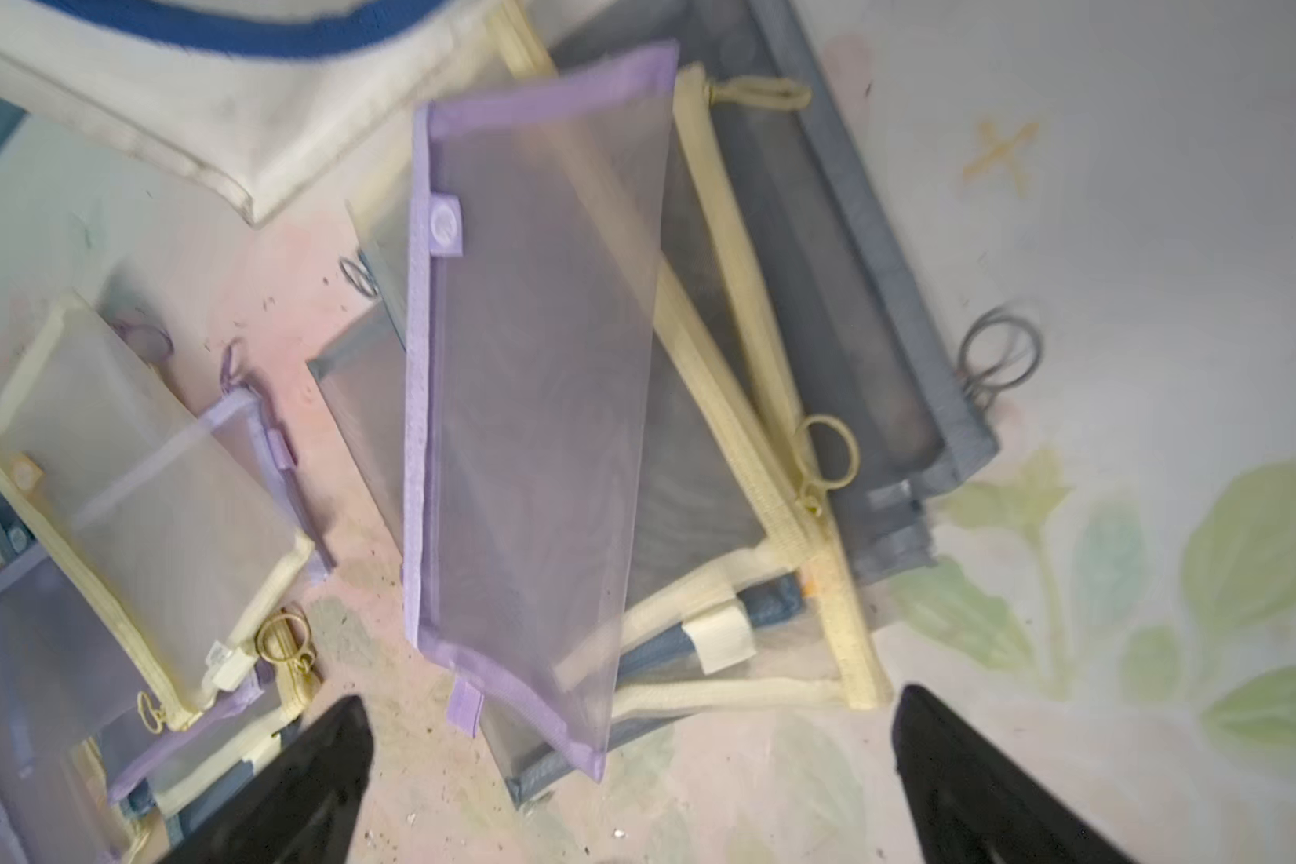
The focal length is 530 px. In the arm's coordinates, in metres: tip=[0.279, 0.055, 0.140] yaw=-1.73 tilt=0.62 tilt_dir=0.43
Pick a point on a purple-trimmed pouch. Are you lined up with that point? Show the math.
Purple-trimmed pouch: at (541, 159)
Spot straight below the gripper: (726, 567)
Offset right in the picture ≈ -0.070 m
Offset up in the picture ≈ 0.146 m
Picture right, in the arm's axes = (cos(yaw), sin(yaw)) = (cos(-1.73), sin(-1.73)) = (-0.159, -0.987)
Picture up, in the arm's axes = (-sin(yaw), cos(yaw)) = (0.987, -0.159)
Move = offset right × picture right + offset up × picture up = -0.070 × (-0.159, -0.987) + 0.146 × (0.987, -0.159) = (0.155, 0.046) m
Target = tip + move = (0.279, 0.055) + (0.155, 0.046) = (0.434, 0.101) m
Distance to move = √(0.155² + 0.046²) = 0.162 m
Lined up (within 0.02 m)? 0.162 ≥ 0.02, so no
